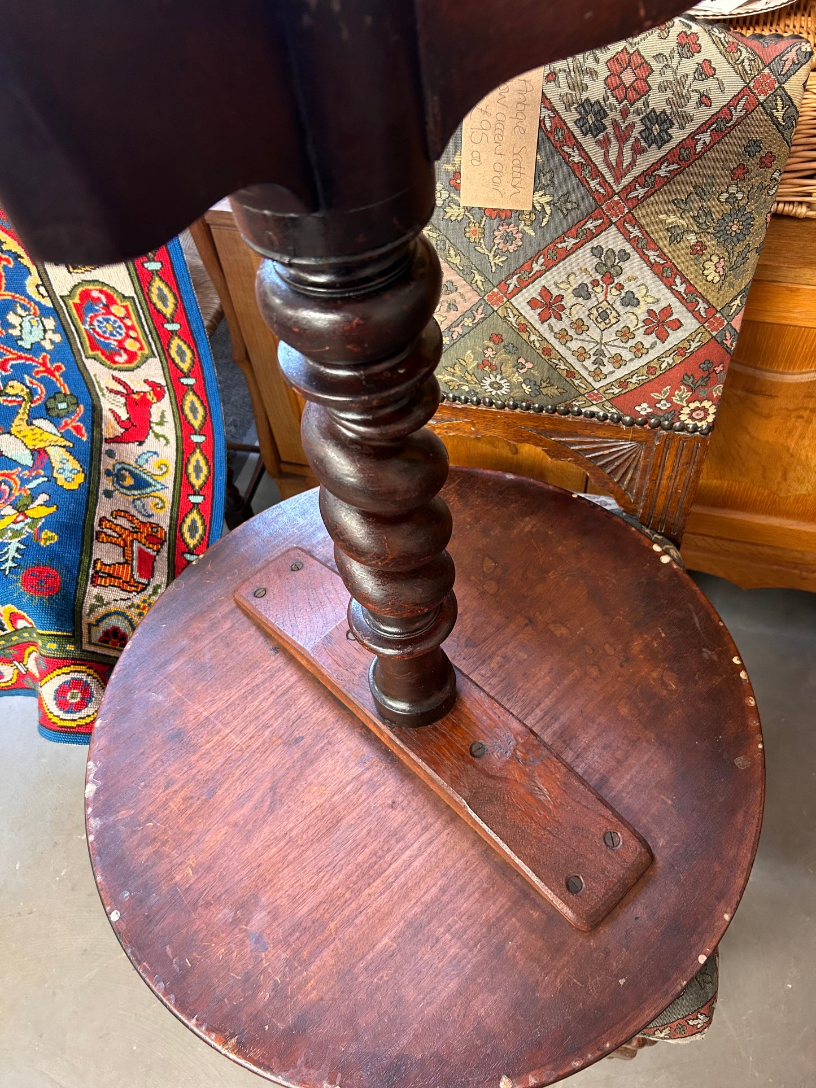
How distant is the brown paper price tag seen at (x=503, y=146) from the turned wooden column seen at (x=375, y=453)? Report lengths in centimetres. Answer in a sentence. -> As the crow flies, the turned wooden column seen at (x=375, y=453) to the brown paper price tag seen at (x=503, y=146) is 37.2 cm.
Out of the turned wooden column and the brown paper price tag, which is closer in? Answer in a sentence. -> In this photo, of the turned wooden column and the brown paper price tag, the one closer to the camera is the turned wooden column.
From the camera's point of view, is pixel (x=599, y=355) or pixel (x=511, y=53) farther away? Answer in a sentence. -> Comparing pixel (x=599, y=355) and pixel (x=511, y=53), the more distant object is pixel (x=599, y=355).
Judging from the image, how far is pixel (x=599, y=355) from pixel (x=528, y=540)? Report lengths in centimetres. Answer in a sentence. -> distance from pixel (x=599, y=355) to pixel (x=528, y=540) is roughly 19.2 cm
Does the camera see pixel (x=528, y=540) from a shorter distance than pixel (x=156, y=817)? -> No
